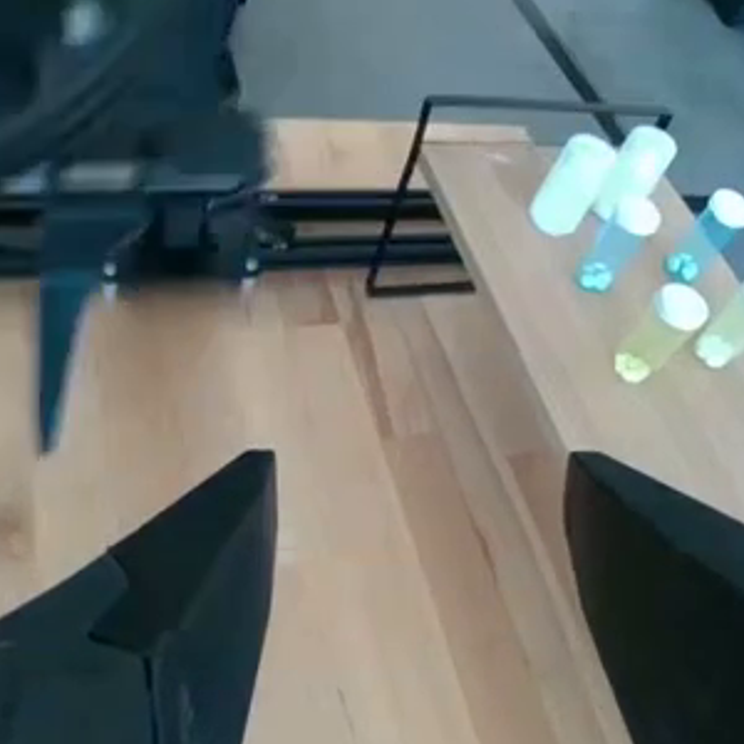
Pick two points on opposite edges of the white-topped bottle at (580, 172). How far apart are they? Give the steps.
True size ≈ 6.7 cm
Edge pixels: (544, 232), (601, 139)
Size in pixels = √((601 - 544)² + (232 - 139)²) = 109 px
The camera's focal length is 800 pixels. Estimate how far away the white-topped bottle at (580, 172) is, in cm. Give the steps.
Depth = focal length × true size / size in pixels = 800 × 6.7 / 109 = 49.2 cm
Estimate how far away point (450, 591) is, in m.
0.52
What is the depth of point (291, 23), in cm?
251.7
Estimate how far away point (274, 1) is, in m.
2.58
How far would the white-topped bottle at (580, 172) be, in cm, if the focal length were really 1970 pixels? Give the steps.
Depth = focal length × true size / size in pixels = 1970 × 6.7 / 109 = 121.1 cm
